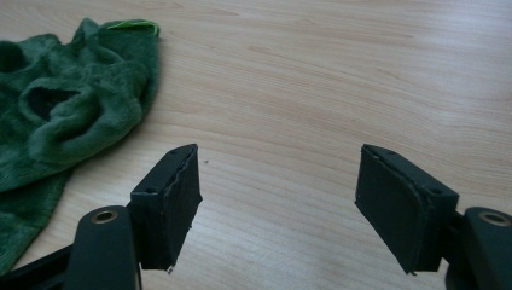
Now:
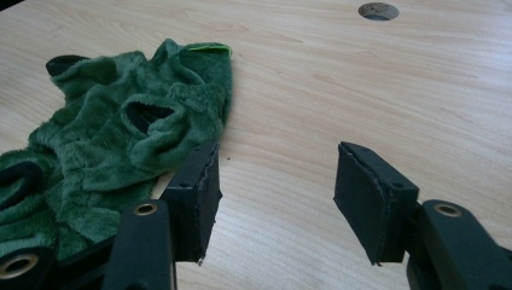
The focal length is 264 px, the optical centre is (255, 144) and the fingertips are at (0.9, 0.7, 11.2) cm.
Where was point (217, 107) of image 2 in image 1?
[132, 85]
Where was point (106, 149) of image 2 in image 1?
[2, 144]
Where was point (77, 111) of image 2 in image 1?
out of view
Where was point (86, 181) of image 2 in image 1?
out of view
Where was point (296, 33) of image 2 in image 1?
[232, 6]
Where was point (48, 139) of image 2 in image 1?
out of view
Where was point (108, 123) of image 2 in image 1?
[5, 115]
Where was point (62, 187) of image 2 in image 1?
out of view
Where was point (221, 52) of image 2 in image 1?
[145, 29]
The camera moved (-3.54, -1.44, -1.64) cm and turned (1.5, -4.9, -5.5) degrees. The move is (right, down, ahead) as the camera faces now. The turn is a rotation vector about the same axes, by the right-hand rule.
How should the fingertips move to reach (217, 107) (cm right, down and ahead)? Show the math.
Match in image 1: (132, 85)
Lens distortion: small
With the camera's turn undone = (132, 85) rotated by (-1.5, 4.9, 5.5) degrees = (165, 84)
Shift in x = 165 − 217 = -52 px
Pixels from centre = 165 − 255 = -90 px
Depth = (focal length × move right − pixels from centre × move ahead) ÷ shift = (264 × (-3.54) − (-90) × (-1.64)) ÷ (-52) = (-934.56 − 147.6) ÷ (-52) = -1082.16 ÷ (-52) = 20.8 cm
Right of the camera = (x − centre x) × depth ÷ focal length = (217 − 255) × 20.8 ÷ 264 = -3.0 cm
Down from the camera = (y − centre y) × depth ÷ focal length = (107 − 144) × 20.8 ÷ 264 = -2.9 cm
Offset = (right, down, depth) − fingertips = (-3.0, -2.9, 20.8) − (0.9, 0.7, 11.2) = (-3.9, -3.6, 9.6) cm
Between the fingers? no
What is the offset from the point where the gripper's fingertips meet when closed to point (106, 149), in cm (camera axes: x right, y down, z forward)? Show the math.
Match in image 1: (2, 144)
Lens distortion: small
With the camera's turn undone = (2, 144) rotated by (-1.5, 4.9, 5.5) degrees = (43, 129)
Shift in x = 43 − 106 = -63 px
Pixels from centre = 43 − 255 = -212 px
Depth = (focal length × move right − pixels from centre × move ahead) ÷ shift = (264 × (-3.54) − (-212) × (-1.64)) ÷ (-63) = (-934.56 − 347.68) ÷ (-63) = -1282.24 ÷ (-63) = 20.4 cm
Right of the camera = (x − centre x) × depth ÷ focal length = (106 − 255) × 20.4 ÷ 264 = -11.5 cm
Down from the camera = (y − centre y) × depth ÷ focal length = (149 − 144) × 20.4 ÷ 264 = 0.4 cm
Offset = (right, down, depth) − fingertips = (-11.5, 0.4, 20.4) − (0.9, 0.7, 11.2) = (-12.4, -0.3, 9.2) cm
Between the fingers? no
